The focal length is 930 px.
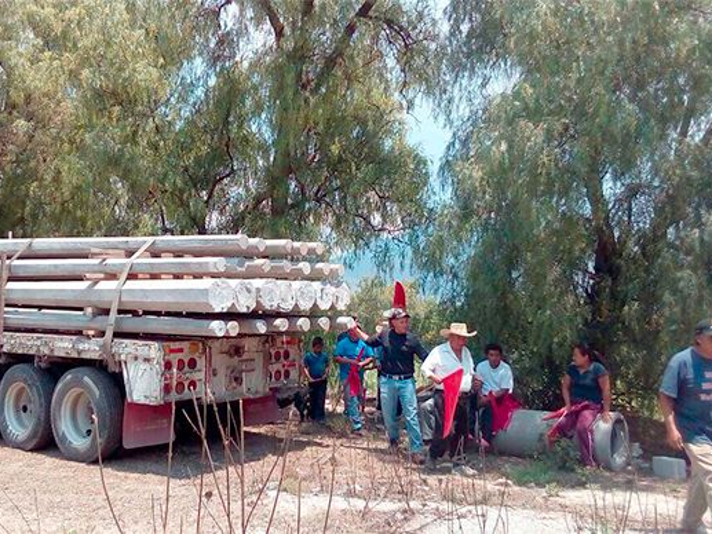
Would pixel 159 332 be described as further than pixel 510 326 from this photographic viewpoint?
No

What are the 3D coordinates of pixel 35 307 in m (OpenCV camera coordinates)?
(-3.74, 0.47, 10.77)

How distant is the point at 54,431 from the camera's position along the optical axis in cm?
1018

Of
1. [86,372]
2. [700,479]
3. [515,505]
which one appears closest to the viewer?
[700,479]

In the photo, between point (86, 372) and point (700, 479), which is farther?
point (86, 372)

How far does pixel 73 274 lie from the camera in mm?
10264

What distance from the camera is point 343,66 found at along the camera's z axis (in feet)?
48.3

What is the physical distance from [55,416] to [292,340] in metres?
2.75

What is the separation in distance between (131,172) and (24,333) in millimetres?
4927

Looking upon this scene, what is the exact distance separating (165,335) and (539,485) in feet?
13.4

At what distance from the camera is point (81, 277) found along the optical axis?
33.7 ft

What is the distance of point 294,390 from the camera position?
35.7ft

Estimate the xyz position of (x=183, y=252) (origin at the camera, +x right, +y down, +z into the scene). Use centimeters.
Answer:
(-181, -15, 973)

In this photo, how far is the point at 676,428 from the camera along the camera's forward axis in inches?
281

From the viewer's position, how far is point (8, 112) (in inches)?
708

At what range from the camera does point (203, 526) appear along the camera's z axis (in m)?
7.32

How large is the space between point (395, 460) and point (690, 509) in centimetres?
361

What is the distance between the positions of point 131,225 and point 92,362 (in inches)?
235

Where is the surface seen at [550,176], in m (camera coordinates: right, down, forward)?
(2.29, -1.06, 11.01)

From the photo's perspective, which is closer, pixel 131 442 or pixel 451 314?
pixel 131 442

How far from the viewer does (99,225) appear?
1609 cm

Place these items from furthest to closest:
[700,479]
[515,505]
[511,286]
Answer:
[511,286], [515,505], [700,479]

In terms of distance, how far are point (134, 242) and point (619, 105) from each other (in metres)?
5.72
